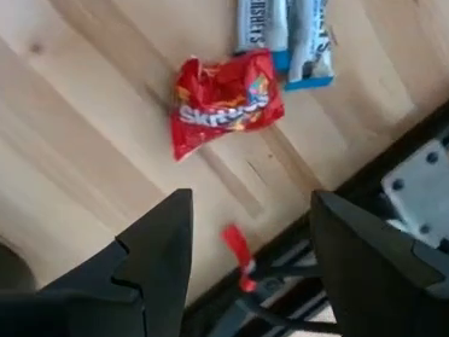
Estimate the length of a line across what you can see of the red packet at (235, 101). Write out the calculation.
True span ≈ 6.8 cm
Opposite edges: (170, 111), (281, 95)
Span in pixels = √((281 − 170)² + (111 − 95)²) = 112 px
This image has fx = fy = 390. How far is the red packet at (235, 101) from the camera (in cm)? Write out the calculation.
Distance = focal length × true span / span in pixels = 390 × 6.8 / 112 = 23.7 cm
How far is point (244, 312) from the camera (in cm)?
28.8
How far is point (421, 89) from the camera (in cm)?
28.2
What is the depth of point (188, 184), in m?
0.27
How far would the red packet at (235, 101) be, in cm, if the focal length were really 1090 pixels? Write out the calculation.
Distance = focal length × true span / span in pixels = 1090 × 6.8 / 112 = 66.2 cm
